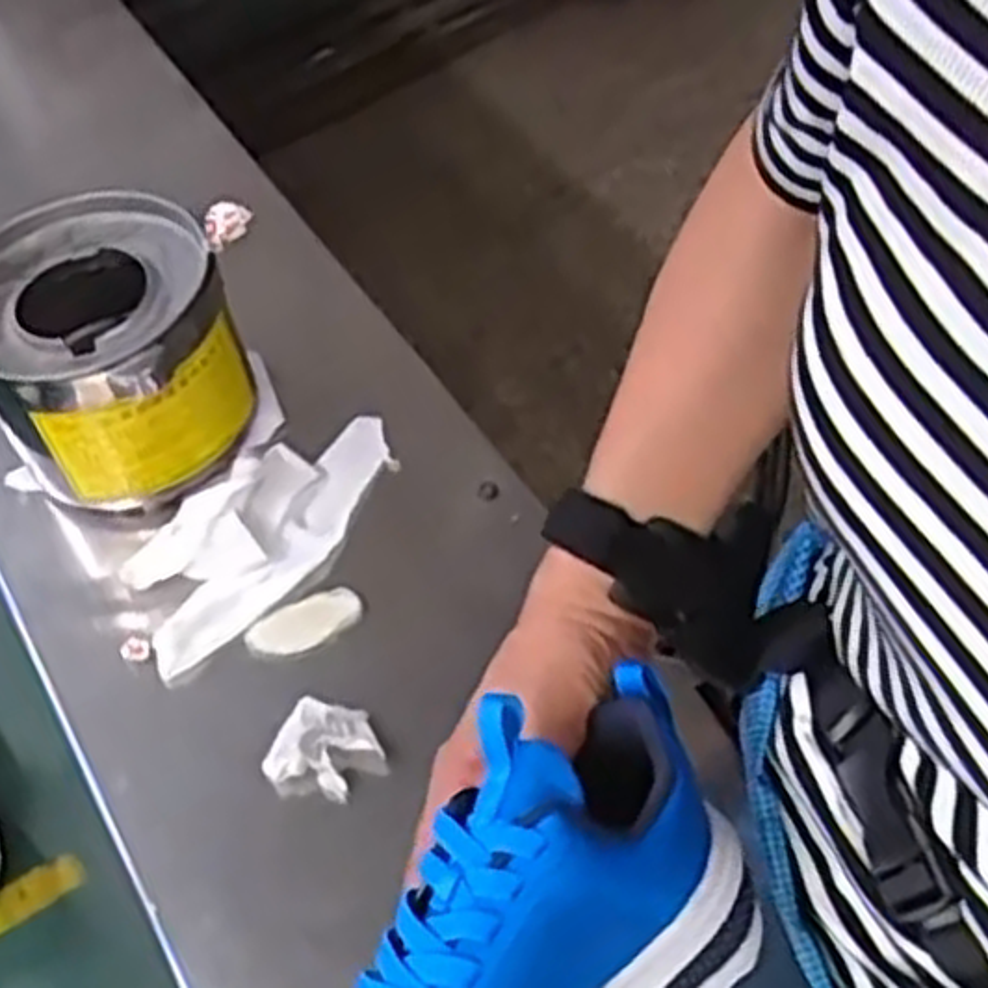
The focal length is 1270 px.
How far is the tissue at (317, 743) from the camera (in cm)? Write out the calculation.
Edge pixels: (260, 766), (388, 765)
Real size ≈ 6.1 cm
Apparent size = √((388 − 260)² + (766 − 765)²) = 128 px
Depth = focal length × real size / apparent size = 1270 × 6.1 / 128 = 60.5 cm
